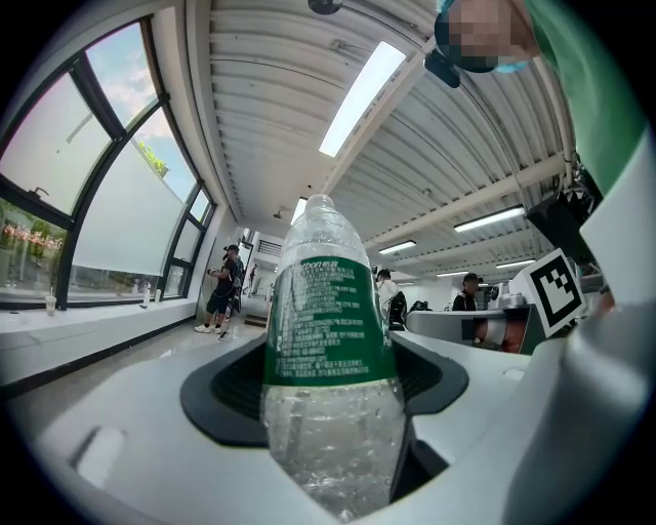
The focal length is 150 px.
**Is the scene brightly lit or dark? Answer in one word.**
Bright

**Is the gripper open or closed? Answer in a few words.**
Open, around a bottle

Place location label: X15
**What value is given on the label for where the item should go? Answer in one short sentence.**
The label gives the value X15.

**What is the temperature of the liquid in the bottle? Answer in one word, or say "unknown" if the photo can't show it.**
Unknown

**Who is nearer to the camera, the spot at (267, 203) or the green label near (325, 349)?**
The green label near (325, 349) is nearer.

